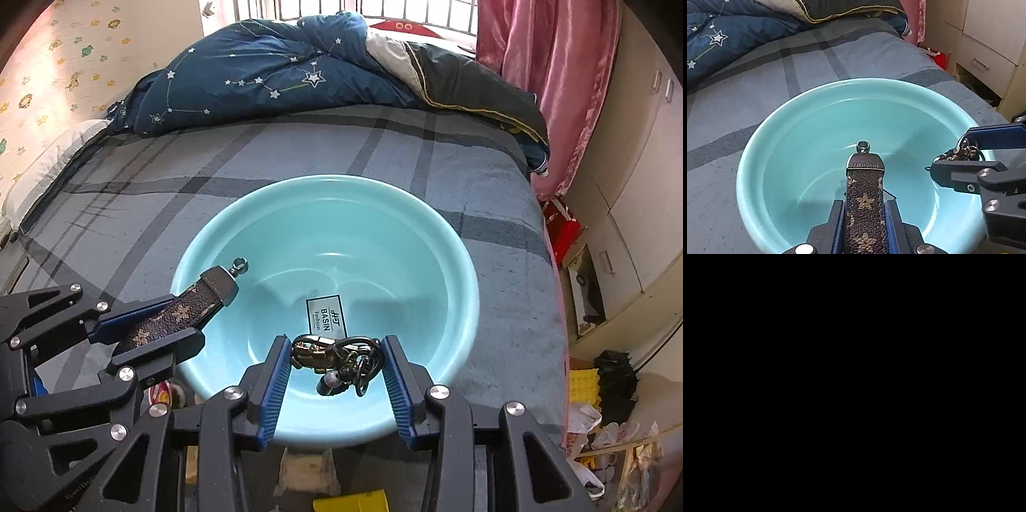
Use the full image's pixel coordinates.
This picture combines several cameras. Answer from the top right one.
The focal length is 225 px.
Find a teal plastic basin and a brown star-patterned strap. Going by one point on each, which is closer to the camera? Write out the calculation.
Teal plastic basin: at (750, 160), depth ≈ 21.9 cm
Brown star-patterned strap: at (865, 225), depth ≈ 10.0 cm
Compare the depths: 10.0 < 21.9
Closer to the camera: brown star-patterned strap
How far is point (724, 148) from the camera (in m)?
0.346
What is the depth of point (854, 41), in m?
0.589
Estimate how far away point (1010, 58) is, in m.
0.759
